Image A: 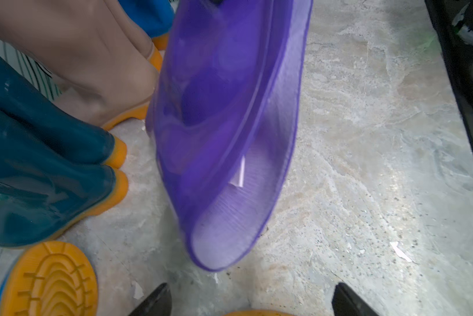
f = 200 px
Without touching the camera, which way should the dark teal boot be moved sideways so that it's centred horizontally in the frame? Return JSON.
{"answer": "right"}
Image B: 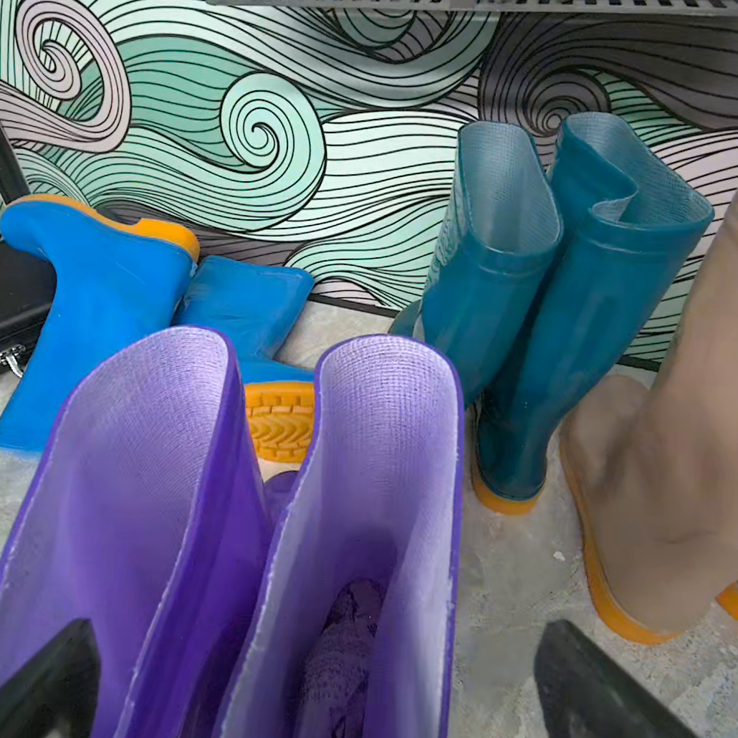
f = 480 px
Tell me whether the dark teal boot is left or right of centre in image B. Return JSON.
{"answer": "right"}
